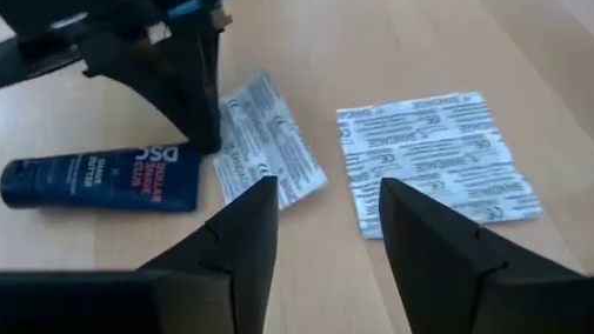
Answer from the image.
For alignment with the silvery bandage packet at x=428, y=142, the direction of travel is right.
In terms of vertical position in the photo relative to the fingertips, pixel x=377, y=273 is further down.
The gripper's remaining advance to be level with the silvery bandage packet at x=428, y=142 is 4 inches.
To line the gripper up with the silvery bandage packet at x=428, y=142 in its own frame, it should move 3 inches to the right and 1 inch down.
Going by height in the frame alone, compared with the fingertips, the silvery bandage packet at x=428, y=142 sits higher.
